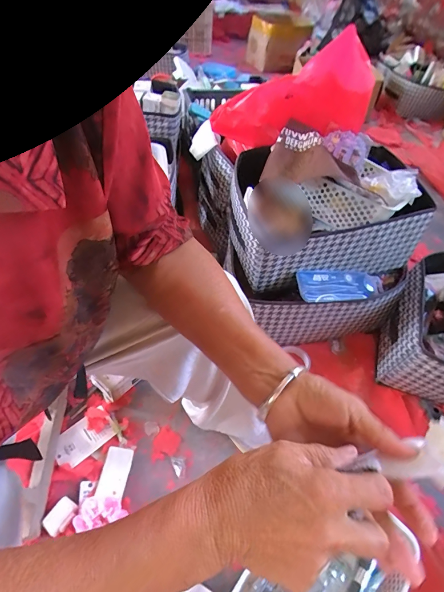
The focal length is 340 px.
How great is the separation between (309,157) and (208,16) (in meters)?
2.302

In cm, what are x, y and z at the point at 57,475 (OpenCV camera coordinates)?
(-31.3, 34.2, 65.5)

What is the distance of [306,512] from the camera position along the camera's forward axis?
202 mm

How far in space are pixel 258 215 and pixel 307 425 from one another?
1.589 ft

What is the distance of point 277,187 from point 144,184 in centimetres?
47.9

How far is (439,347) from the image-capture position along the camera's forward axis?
2.538 feet

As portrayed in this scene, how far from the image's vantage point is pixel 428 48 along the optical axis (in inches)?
79.81

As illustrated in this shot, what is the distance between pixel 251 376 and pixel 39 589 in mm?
193

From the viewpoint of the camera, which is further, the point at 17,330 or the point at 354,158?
the point at 354,158

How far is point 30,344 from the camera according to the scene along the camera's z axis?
250 mm

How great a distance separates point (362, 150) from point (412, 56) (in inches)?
59.79

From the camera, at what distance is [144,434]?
72.1 centimetres

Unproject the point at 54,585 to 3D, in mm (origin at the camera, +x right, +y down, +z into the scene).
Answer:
(-88, 152, 181)

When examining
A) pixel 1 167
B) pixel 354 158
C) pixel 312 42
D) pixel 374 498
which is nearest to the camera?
pixel 1 167

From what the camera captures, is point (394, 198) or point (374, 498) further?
point (394, 198)

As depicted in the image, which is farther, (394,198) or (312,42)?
(312,42)

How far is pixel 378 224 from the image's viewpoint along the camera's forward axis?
69.7cm

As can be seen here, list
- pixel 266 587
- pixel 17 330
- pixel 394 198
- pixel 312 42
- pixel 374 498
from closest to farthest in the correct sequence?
pixel 374 498 → pixel 17 330 → pixel 266 587 → pixel 394 198 → pixel 312 42

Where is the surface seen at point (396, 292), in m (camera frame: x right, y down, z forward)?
(0.412, -0.007, 0.813)

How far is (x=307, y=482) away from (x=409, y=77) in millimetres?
2439

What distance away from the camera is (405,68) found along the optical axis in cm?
182.4

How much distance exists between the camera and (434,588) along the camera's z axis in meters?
0.596

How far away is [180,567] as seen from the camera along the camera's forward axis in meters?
0.201
